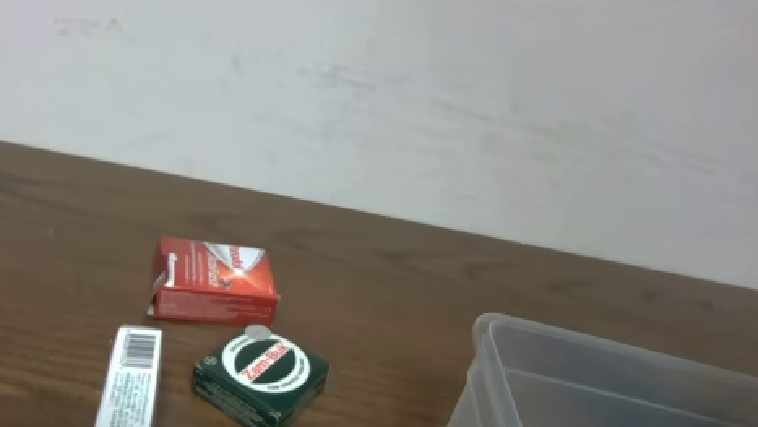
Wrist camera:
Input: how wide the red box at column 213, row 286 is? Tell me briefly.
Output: 8.8 cm, roughly.
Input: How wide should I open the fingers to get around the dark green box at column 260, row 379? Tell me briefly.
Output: roughly 6.3 cm
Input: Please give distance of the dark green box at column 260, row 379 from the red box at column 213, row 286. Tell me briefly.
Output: 9.0 cm
